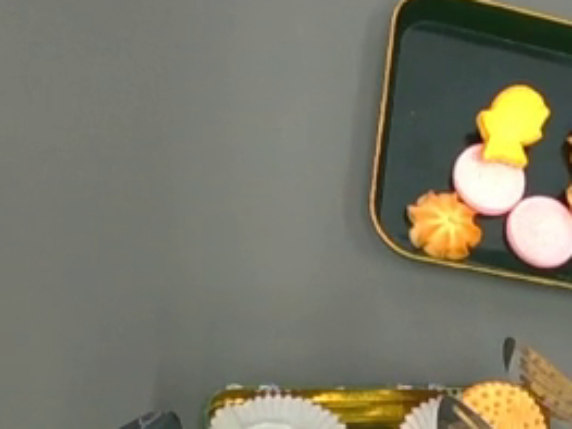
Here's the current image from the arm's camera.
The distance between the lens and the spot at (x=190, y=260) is 19 inches.
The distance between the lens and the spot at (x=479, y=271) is 19 inches.
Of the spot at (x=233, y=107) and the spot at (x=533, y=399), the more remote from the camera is the spot at (x=233, y=107).
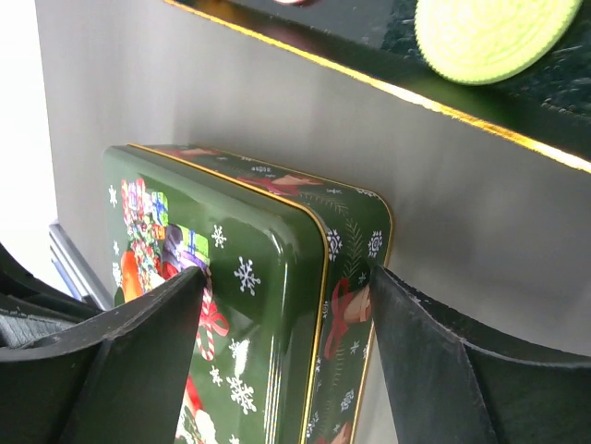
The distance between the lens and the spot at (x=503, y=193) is 5 inches.
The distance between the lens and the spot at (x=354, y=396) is 7 inches.
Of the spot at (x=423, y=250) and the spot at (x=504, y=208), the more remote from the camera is the spot at (x=423, y=250).
